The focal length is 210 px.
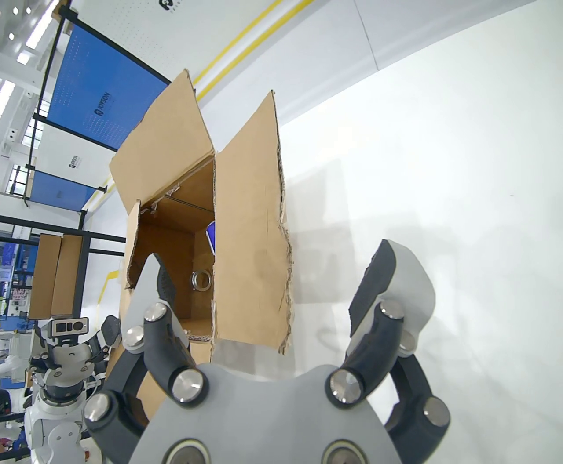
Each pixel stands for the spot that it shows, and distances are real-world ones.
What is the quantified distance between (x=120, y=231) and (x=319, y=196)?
90.75 inches

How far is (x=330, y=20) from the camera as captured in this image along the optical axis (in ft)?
3.974

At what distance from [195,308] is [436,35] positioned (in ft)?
4.382

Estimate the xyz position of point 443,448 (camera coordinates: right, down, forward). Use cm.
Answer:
(18.2, 24.6, 21.0)

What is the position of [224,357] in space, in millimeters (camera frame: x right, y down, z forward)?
(-113, 270, 435)

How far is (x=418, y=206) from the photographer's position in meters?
0.273

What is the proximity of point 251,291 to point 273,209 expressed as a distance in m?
0.080

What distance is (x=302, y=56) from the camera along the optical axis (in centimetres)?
127.7

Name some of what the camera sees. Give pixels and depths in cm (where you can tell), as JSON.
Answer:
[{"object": "can", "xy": [210, 240]}, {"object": "box", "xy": [245, 219], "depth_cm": 22.2}]

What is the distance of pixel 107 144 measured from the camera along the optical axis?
2089mm

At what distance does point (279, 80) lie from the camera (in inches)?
53.57

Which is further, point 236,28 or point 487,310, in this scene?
point 236,28

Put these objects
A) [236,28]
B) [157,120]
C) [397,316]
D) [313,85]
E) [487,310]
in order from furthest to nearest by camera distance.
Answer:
[236,28] > [313,85] > [157,120] > [487,310] > [397,316]

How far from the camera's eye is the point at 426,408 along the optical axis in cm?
6.1

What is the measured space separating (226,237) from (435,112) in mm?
324

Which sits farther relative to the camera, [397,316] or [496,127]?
[496,127]

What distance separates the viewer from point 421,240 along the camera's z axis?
0.265 meters

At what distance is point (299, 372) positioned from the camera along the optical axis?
333 mm
